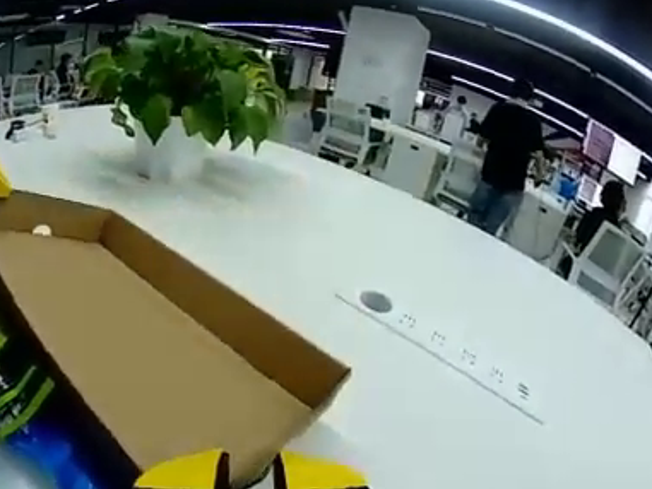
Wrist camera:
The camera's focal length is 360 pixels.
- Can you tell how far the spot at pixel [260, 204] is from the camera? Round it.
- ~62 cm
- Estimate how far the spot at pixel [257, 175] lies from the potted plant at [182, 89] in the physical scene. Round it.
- ~29 cm
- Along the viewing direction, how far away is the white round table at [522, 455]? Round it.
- ~26 cm
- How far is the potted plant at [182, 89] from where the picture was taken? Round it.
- ~51 cm
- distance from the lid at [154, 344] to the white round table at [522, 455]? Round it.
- ~34 cm
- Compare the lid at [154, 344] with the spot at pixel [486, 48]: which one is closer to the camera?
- The lid at [154, 344]
